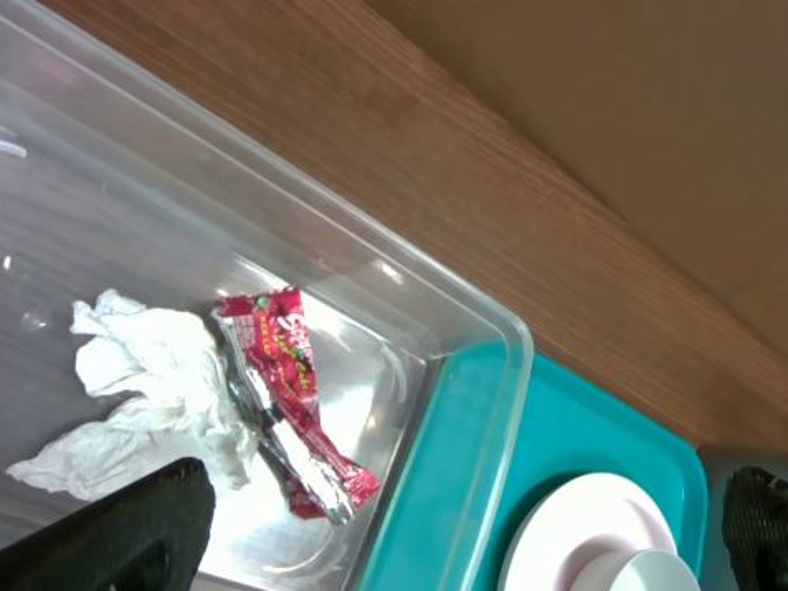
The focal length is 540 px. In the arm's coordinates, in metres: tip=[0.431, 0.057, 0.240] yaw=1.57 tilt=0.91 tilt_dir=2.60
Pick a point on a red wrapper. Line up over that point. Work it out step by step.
Red wrapper: pixel (265, 314)
Spot straight below the gripper: (222, 462)
Offset right in the image ≈ 0.010 m
Offset up in the image ≈ 0.079 m
Image right, in the arm's axes = (cos(yaw), sin(yaw)) = (cos(1.57), sin(1.57)) = (0.001, 1.000)
Image up, in the arm's axes = (-sin(yaw), cos(yaw)) = (-1.000, 0.001)
Move = offset right × image right + offset up × image up = 0.010 × (0.001, 1.000) + 0.079 × (-1.000, 0.001) = (-0.079, 0.010) m
Target = tip + move = (0.431, 0.057) + (-0.079, 0.010) = (0.352, 0.067) m
Distance to move = √((-0.079)² + 0.010²) = 0.080 m
Already lined up (within 0.02 m)? 0.080 ≥ 0.02, so no
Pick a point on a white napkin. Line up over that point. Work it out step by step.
White napkin: pixel (147, 355)
Spot straight below the gripper: (222, 462)
Offset right in the image ≈ -0.042 m
Offset up in the image ≈ 0.052 m
Image right, in the arm's axes = (cos(yaw), sin(yaw)) = (cos(1.57), sin(1.57)) = (0.001, 1.000)
Image up, in the arm's axes = (-sin(yaw), cos(yaw)) = (-1.000, 0.001)
Move = offset right × image right + offset up × image up = -0.042 × (0.001, 1.000) + 0.052 × (-1.000, 0.001) = (-0.052, -0.042) m
Target = tip + move = (0.431, 0.057) + (-0.052, -0.042) = (0.379, 0.015) m
Distance to move = √((-0.052)² + (-0.042)²) = 0.067 m
Already lined up (within 0.02 m)? 0.067 ≥ 0.02, so no
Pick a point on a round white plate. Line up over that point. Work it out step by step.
Round white plate: pixel (595, 519)
Spot straight below the gripper: (222, 462)
Offset right in the image ≈ 0.281 m
Offset up in the image ≈ -0.042 m
Image right, in the arm's axes = (cos(yaw), sin(yaw)) = (cos(1.57), sin(1.57)) = (0.001, 1.000)
Image up, in the arm's axes = (-sin(yaw), cos(yaw)) = (-1.000, 0.001)
Move = offset right × image right + offset up × image up = 0.281 × (0.001, 1.000) + (-0.042) × (-1.000, 0.001) = (0.042, 0.281) m
Target = tip + move = (0.431, 0.057) + (0.042, 0.281) = (0.473, 0.338) m
Distance to move = √(0.042² + 0.281²) = 0.284 m
Already lined up (within 0.02 m)? 0.284 ≥ 0.02, so no
